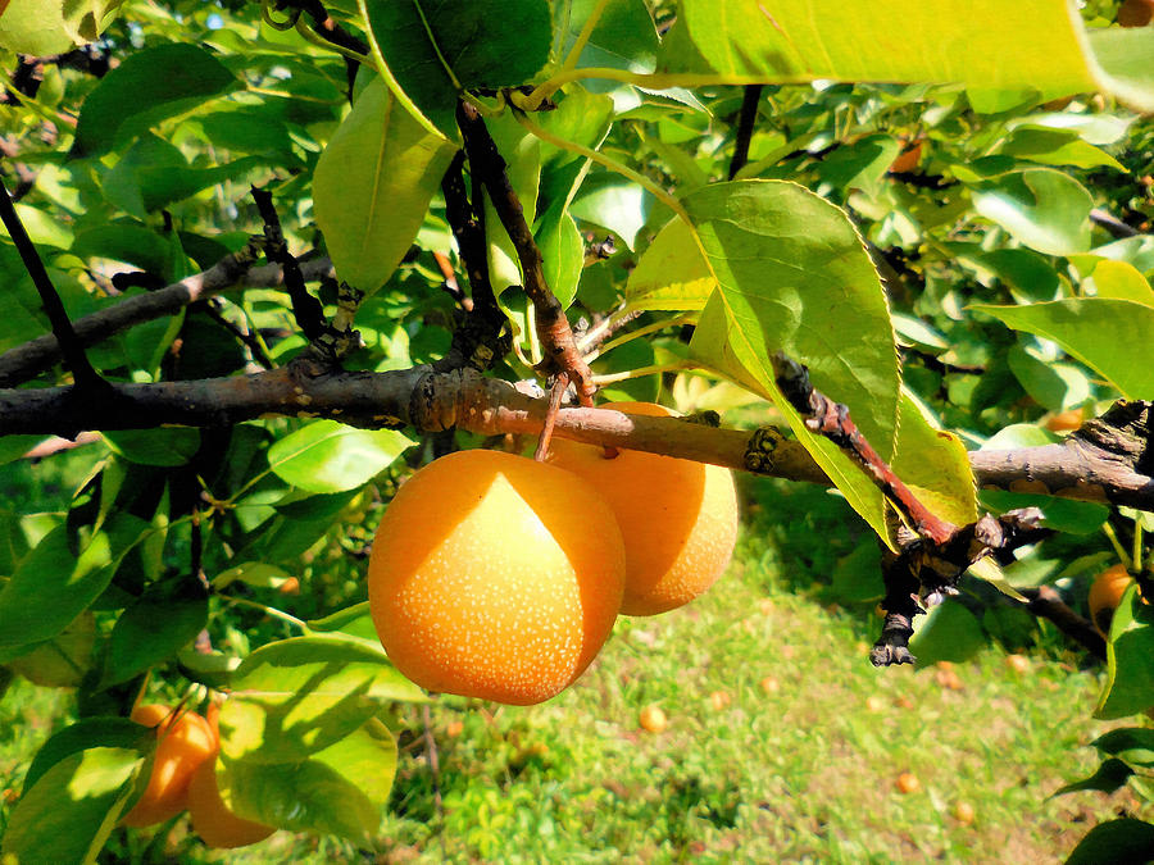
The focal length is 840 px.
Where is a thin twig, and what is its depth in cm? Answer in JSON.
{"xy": [526, 253], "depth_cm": 22.1}
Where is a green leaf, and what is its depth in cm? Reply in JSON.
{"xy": [800, 314], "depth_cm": 17.9}
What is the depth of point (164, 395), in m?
0.274
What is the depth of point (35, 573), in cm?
32.6
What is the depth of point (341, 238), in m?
0.239
